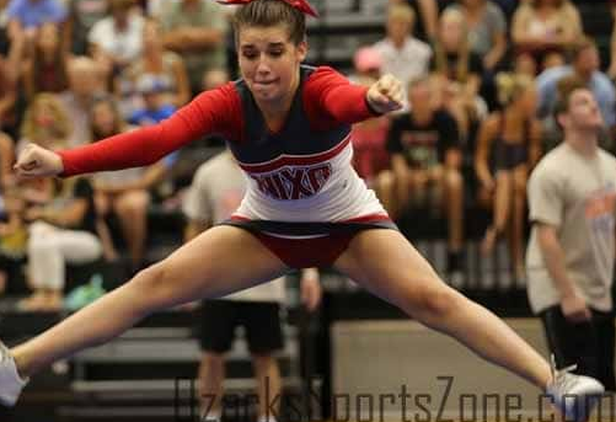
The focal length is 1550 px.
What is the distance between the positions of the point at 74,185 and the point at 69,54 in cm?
237

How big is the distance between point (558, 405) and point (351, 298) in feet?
18.9

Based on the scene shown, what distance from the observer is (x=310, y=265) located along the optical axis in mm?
6484

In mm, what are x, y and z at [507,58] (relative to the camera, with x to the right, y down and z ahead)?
(1712, -1310, 13311)

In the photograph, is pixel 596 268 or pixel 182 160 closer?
pixel 596 268

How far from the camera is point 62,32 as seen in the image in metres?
14.3

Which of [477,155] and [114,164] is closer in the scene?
[114,164]

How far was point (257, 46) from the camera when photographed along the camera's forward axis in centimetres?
616

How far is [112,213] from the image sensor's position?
1244 cm

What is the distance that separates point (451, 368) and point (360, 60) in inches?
152

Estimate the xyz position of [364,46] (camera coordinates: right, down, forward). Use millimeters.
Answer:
(528, -1537, 14432)

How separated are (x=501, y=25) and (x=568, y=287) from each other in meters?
5.69

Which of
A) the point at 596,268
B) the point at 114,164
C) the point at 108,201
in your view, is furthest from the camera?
the point at 108,201

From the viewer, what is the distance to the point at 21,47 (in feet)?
46.9

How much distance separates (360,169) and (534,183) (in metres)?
3.80

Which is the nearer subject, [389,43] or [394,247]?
[394,247]

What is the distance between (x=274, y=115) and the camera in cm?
625

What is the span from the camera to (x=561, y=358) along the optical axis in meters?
8.15

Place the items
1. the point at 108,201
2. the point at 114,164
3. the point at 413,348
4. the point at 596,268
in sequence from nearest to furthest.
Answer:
the point at 114,164 → the point at 596,268 → the point at 413,348 → the point at 108,201

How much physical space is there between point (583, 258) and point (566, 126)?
72 centimetres

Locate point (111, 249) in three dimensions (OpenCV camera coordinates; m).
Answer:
(-1.56, 0.30, 12.25)

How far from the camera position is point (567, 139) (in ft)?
27.5

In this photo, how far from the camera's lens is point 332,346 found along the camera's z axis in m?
10.4
